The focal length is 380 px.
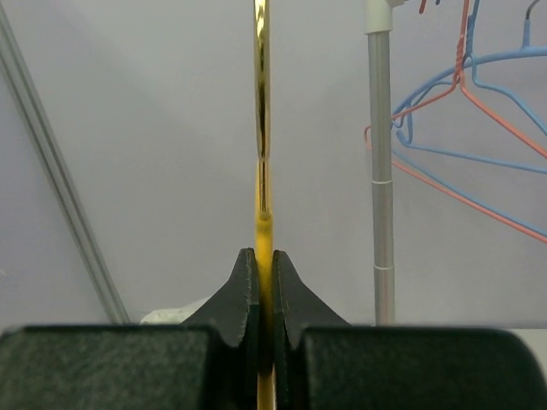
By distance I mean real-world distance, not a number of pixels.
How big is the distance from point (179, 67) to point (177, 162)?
0.541ft

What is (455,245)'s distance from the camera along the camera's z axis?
62.0cm

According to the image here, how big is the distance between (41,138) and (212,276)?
17.10 inches

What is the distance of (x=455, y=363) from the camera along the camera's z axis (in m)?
0.032

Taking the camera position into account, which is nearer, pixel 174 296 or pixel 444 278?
pixel 444 278

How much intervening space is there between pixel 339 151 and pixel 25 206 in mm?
590

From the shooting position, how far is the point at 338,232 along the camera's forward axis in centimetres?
66.3

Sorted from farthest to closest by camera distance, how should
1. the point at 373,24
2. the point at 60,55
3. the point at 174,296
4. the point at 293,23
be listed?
the point at 174,296, the point at 60,55, the point at 293,23, the point at 373,24

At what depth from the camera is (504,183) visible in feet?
1.853

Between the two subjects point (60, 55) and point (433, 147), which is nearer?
point (433, 147)

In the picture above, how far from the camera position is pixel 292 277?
0.366 feet

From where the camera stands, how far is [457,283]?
643 mm

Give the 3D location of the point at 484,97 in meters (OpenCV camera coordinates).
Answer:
(0.297, -0.151, 0.530)

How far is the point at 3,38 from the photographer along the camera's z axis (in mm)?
678

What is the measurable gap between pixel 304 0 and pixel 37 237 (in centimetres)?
64.0

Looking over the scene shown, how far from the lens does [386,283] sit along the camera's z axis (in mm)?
436

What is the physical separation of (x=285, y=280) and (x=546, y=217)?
61.5cm

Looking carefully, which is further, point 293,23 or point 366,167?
point 366,167

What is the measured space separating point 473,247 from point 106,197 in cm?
69.1

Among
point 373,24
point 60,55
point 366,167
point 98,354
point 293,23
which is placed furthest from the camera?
point 60,55

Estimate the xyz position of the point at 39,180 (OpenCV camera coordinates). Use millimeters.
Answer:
(-463, -48, 735)

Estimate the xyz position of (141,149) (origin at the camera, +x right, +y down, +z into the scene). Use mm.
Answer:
(-248, -103, 704)

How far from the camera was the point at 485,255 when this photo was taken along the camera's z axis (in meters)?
0.612
